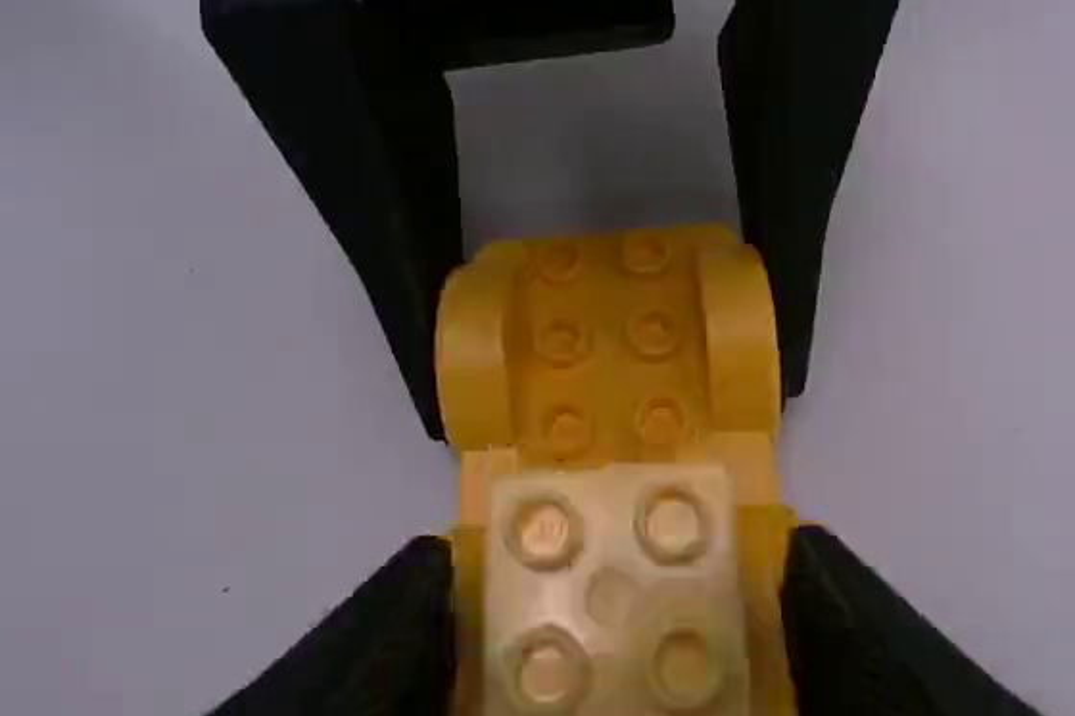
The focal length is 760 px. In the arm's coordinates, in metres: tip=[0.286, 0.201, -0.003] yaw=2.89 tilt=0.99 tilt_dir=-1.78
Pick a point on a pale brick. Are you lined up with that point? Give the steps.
Pale brick: at (611, 599)
Spot straight below the gripper: (623, 577)
Offset right in the picture ≈ -0.001 m
Offset up in the picture ≈ -0.002 m
Picture right, in the arm's axes = (cos(yaw), sin(yaw)) = (cos(2.89), sin(2.89)) = (-0.969, 0.249)
Picture up, in the arm's axes = (-sin(yaw), cos(yaw)) = (-0.249, -0.969)
Move = offset right × picture right + offset up × picture up = -0.001 × (-0.969, 0.249) + (-0.002) × (-0.249, -0.969) = (0.001, 0.002) m
Goal = tip + move = (0.286, 0.201) + (0.001, 0.002) = (0.287, 0.203) m
Length of the move = √(0.001² + 0.002²) = 0.002 m
Lined up (within 0.02 m)? 0.002 < 0.02, so yes
